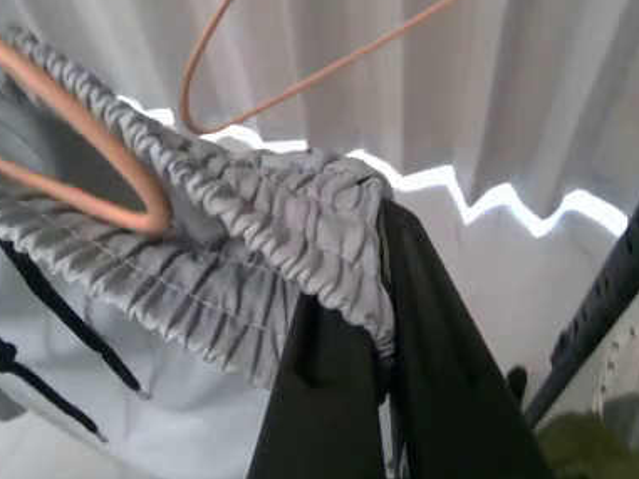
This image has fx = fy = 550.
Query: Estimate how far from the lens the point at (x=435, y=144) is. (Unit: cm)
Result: 132.9 cm
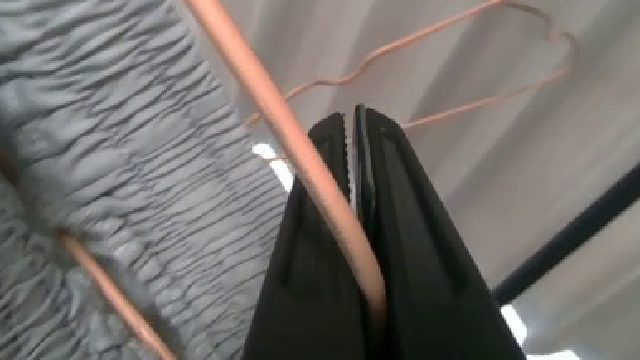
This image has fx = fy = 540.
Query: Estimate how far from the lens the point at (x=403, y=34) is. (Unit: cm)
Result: 110.9 cm
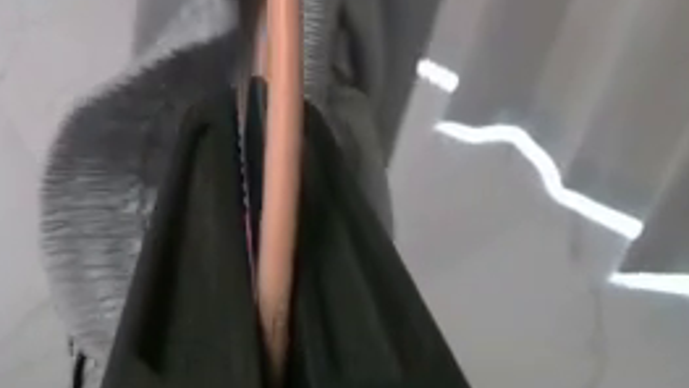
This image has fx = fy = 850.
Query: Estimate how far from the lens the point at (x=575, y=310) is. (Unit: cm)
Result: 146.4 cm
